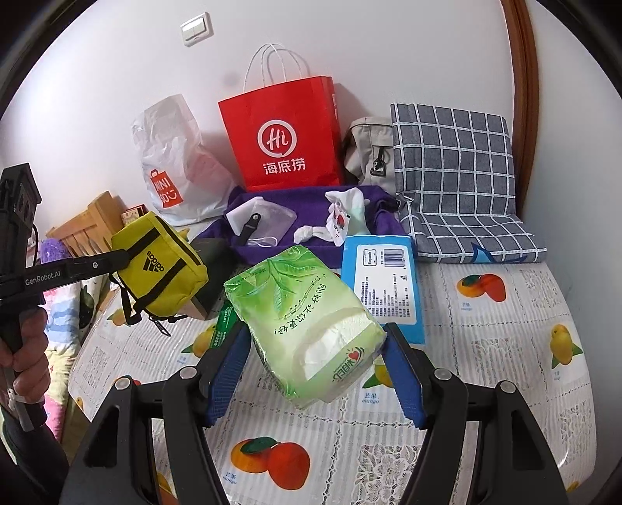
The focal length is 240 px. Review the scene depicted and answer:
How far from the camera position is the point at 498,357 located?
20.7cm

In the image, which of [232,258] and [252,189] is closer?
[232,258]

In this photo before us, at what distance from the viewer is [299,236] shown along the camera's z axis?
406 millimetres

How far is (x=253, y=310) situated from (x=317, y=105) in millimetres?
428

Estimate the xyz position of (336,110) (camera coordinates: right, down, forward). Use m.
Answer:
(0.048, -0.365, 0.483)

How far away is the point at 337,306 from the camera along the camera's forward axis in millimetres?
108

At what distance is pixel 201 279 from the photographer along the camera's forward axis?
200 millimetres

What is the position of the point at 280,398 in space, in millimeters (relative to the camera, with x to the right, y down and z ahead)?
(-39, 144, 227)

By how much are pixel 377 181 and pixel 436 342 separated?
1.123 feet

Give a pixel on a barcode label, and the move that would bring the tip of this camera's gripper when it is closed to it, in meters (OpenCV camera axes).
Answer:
(383, 280), offset (0.072, -0.019, 0.125)

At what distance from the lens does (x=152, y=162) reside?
1.348 ft

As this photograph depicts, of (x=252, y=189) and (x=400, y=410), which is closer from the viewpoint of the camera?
(x=400, y=410)

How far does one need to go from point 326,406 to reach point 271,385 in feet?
0.220

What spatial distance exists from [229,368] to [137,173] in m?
0.945

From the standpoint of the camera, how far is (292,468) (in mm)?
168

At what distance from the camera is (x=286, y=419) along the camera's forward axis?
0.688ft

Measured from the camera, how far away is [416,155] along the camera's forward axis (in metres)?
0.361

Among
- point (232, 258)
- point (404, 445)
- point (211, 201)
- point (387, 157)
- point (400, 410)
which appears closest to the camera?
point (404, 445)
